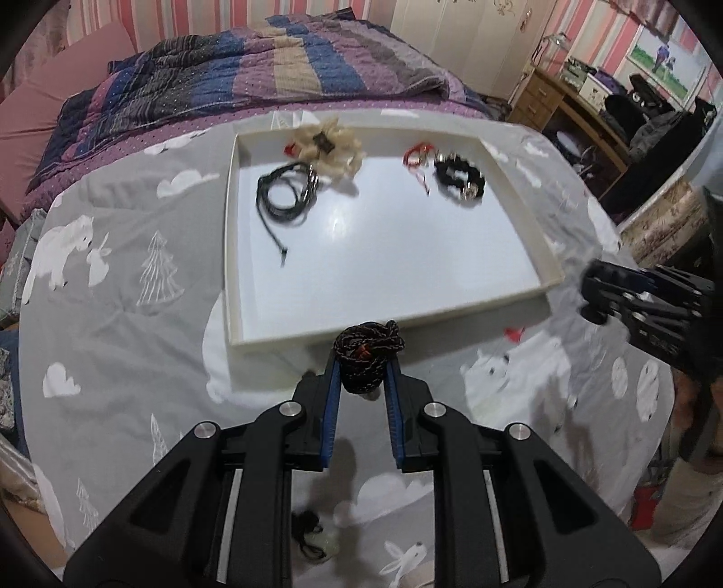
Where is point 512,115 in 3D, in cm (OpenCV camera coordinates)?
(135.6, -155.2, 186.9)

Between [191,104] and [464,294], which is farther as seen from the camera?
[191,104]

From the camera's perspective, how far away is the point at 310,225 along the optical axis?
259 mm

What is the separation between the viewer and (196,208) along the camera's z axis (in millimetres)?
247

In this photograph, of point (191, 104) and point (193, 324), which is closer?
point (193, 324)

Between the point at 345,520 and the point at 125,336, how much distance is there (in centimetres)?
23.9

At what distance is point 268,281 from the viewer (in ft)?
0.749

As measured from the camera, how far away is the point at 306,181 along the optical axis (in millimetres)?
283

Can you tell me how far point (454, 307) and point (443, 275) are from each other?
5.9 centimetres

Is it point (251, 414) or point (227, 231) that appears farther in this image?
point (227, 231)

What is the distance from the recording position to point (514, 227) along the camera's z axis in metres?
0.312

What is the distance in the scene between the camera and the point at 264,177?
26.5 cm

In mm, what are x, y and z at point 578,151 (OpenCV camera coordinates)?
(1710, -1082, 1495)

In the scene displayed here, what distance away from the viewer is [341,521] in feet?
0.508

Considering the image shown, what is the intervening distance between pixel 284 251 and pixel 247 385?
0.386ft

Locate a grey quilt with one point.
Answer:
[135,316]

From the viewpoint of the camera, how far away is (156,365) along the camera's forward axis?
17.8 cm

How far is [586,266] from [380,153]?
0.341 m
